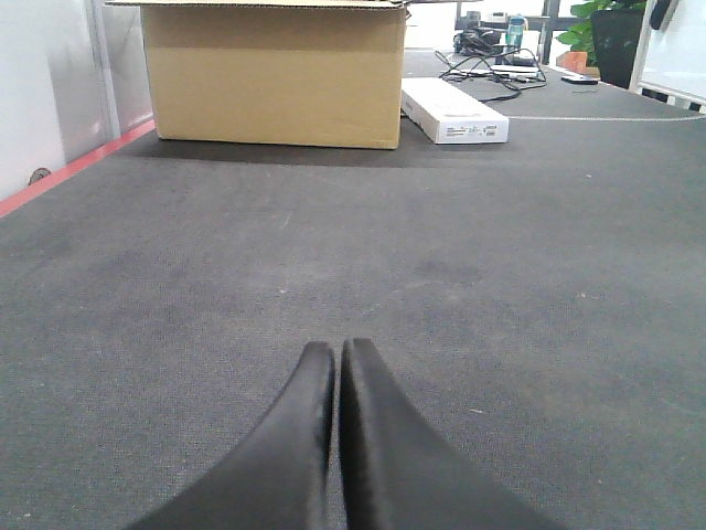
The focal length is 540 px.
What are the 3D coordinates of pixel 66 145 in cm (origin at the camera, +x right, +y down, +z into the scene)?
(-48.2, -16.9, 96.4)

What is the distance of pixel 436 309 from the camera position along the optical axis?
47.8 cm

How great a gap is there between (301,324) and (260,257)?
0.138 metres

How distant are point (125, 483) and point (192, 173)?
60.2cm

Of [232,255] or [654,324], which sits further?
[232,255]

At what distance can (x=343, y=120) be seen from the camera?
0.982 m

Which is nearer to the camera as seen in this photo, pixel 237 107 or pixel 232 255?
pixel 232 255

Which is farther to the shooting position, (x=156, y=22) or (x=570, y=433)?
(x=156, y=22)

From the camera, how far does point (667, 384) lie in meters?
0.390

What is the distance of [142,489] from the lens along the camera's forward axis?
0.300 meters

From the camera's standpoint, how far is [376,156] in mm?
955

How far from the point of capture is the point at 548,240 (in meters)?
0.626

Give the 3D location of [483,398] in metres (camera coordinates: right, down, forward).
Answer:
(0.096, 0.106, 0.373)

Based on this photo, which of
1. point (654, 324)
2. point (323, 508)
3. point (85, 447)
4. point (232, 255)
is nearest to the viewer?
point (323, 508)

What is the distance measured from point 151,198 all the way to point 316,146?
363mm

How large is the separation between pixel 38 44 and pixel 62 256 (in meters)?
0.494

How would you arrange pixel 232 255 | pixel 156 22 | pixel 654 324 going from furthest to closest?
pixel 156 22 > pixel 232 255 > pixel 654 324

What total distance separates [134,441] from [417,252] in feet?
1.139

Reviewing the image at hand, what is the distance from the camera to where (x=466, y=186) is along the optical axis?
0.807 metres

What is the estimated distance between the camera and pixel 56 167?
938 mm

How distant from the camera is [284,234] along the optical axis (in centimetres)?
63.0

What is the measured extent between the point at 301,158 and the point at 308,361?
33.27 inches

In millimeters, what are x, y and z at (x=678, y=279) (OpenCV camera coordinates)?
(327, 37, 537)
